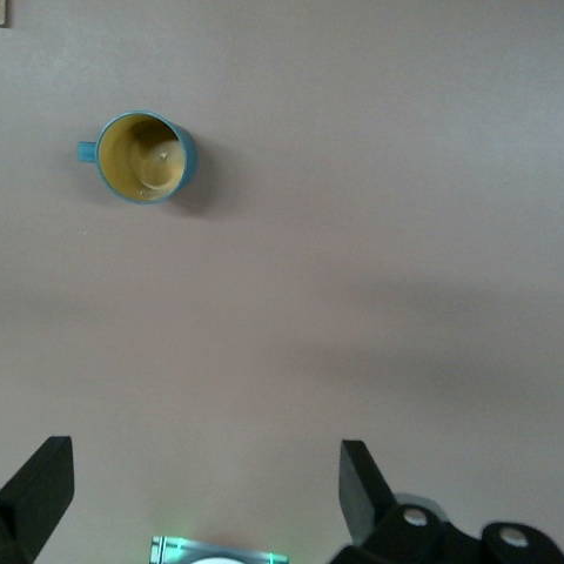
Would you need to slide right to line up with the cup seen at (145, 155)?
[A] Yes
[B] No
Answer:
B
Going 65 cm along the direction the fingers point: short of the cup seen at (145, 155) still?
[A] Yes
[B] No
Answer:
B
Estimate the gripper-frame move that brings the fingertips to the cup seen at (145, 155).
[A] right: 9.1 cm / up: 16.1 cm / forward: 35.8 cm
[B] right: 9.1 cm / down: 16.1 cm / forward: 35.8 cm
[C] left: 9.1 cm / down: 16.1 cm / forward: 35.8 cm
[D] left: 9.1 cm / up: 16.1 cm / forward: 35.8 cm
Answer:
D
